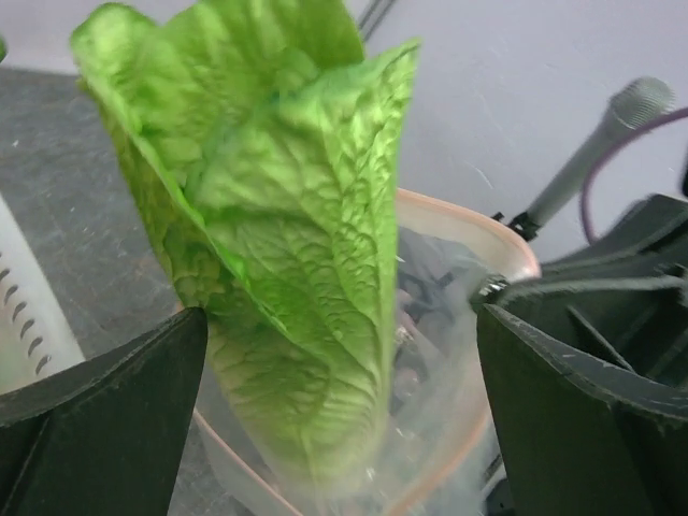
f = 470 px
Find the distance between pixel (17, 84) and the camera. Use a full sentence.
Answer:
Pixel (17, 84) appears at a camera distance of 54.0 centimetres.
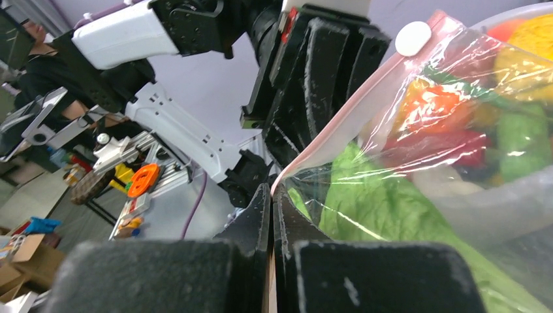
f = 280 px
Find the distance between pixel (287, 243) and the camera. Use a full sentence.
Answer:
Pixel (287, 243) appears at a camera distance of 7.4 centimetres.
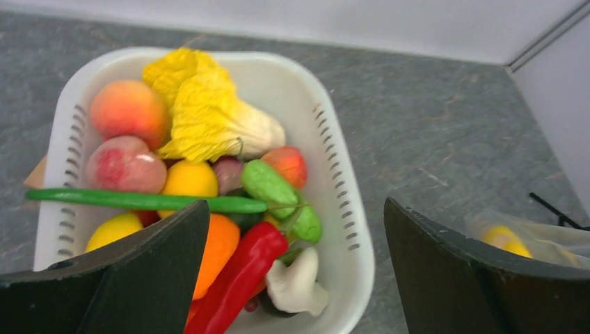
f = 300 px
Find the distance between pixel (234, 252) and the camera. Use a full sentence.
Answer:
Pixel (234, 252) appears at a camera distance of 30.1 centimetres.
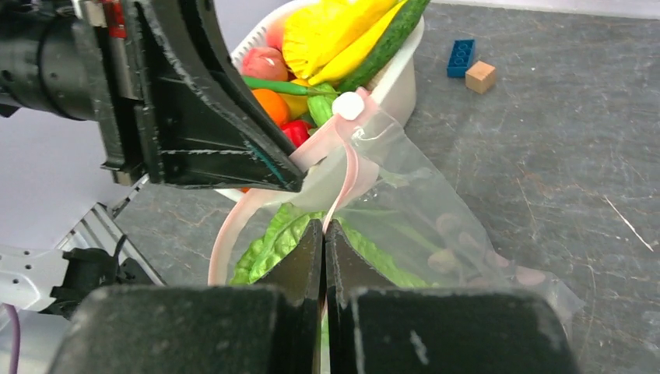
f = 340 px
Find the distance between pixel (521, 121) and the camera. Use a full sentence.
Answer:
Pixel (521, 121) appears at a camera distance of 45.6 centimetres.
